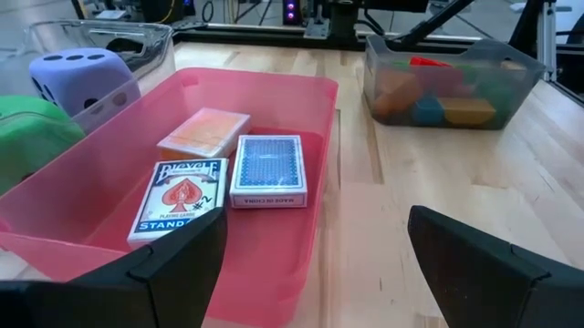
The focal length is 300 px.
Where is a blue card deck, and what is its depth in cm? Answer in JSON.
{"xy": [268, 180], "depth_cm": 26.1}
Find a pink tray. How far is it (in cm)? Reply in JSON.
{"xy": [67, 210], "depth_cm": 21.0}
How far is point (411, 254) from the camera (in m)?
0.227
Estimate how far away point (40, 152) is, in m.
0.207
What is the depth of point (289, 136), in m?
0.316
